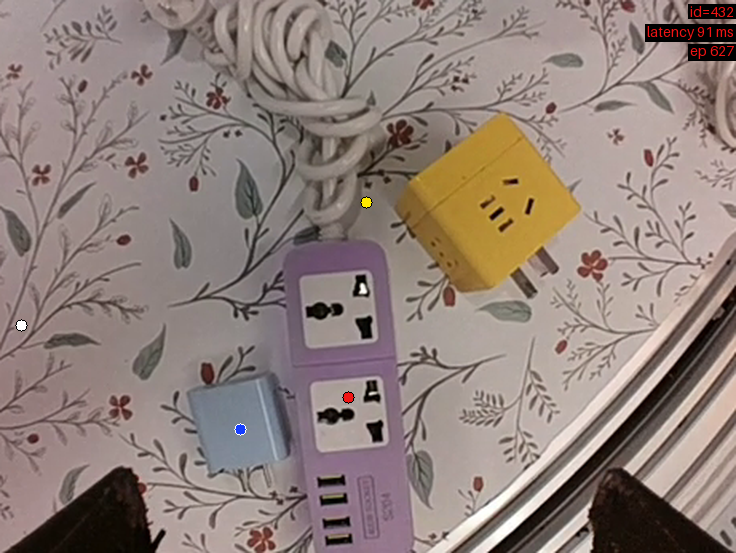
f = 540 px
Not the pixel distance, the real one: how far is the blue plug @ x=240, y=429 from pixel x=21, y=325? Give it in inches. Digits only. 5.7
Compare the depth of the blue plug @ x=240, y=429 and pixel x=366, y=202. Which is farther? pixel x=366, y=202
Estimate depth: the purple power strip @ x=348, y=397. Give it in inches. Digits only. 9.8
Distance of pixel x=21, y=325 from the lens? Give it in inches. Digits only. 10.6
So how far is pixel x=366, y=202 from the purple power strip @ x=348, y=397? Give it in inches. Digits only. 4.0
